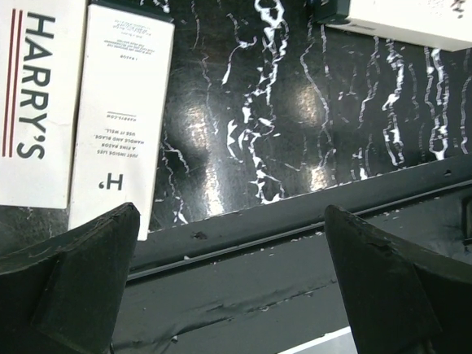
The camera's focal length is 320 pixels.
- how far ahead of the gripper tips is the white cardboard box at (35, 10) along its axis
(Unit: inches) No need to be exact.
- 5 inches.
- I need to line up with the white cardboard box at (35, 10). How far sideways, in inches? No need to be exact.
- Left 5 inches.
